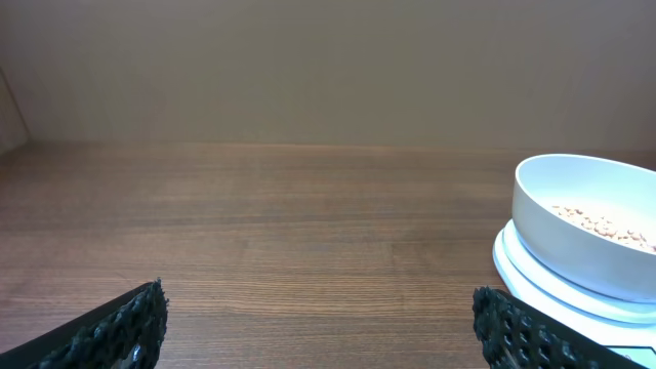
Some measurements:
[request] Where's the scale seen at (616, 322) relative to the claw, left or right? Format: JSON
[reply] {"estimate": "right"}
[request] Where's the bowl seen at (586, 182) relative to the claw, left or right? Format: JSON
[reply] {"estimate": "right"}
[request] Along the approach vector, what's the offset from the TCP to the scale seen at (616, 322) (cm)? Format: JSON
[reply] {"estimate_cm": 12.0}
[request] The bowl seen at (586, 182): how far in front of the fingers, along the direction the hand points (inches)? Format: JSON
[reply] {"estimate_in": 10.0}
